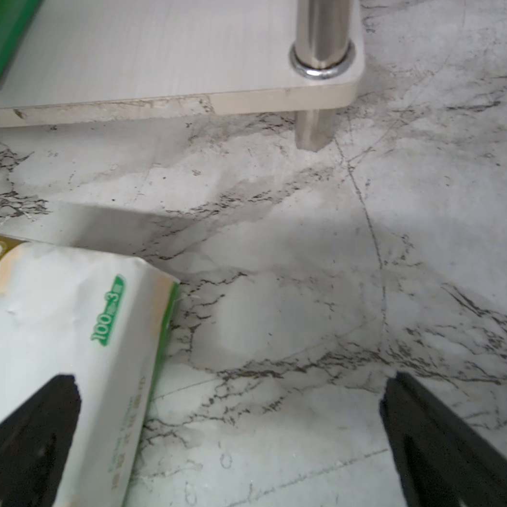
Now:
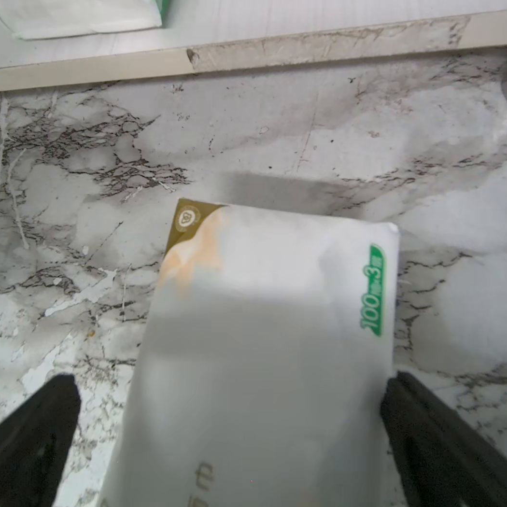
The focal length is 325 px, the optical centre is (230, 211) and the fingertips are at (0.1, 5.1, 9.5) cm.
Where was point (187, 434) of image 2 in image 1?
out of view
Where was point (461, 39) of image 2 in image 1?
[214, 109]
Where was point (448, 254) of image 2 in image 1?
[231, 273]
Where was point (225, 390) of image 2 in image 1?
out of view
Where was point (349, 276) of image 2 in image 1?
[94, 300]
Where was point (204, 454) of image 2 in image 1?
out of view
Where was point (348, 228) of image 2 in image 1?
[108, 261]
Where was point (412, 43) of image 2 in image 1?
[180, 111]
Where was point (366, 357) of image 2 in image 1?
[89, 362]
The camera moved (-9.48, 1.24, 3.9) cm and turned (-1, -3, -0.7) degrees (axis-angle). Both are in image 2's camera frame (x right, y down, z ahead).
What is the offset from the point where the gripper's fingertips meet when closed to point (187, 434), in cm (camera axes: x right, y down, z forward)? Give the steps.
In image 1: out of view, so can't triangulate
Depth ≈ 10.1 cm
Right of the camera ≈ -1.3 cm
Down from the camera ≈ 6.5 cm
From the fingertips = (right, down, depth) - fingertips = (-1.3, 6.5, 10.1) - (0.1, 5.1, 9.5) = (-1.4, 1.4, 0.6) cm
Between the fingers? maybe
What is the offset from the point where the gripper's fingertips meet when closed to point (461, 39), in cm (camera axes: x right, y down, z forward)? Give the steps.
In image 1: (214, 109)
Lens distortion: small
Corrected for the turn = (214, 109) rotated by (1, 3, 0.7) degrees = (232, 103)
Shift in x = 232 - 461 = -229 px
Pixels from centre = 232 - 230 = 2 px
Depth = (focal length * move right - pixels from centre * move ahead) / shift = (325 * (-9.48) - 2 * 3.9) / (-229) = (-3081 - 7.8) / (-229) = -3088.8 / (-229) = 13.5 cm
Right of the camera ≈ 9.7 cm
Down from the camera ≈ -6.7 cm
From the fingertips = (right, down, depth) - fingertips = (9.7, -6.7, 13.5) - (0.1, 5.1, 9.5) = (9.6, -11.8, 4.0) cm
Between the fingers? no
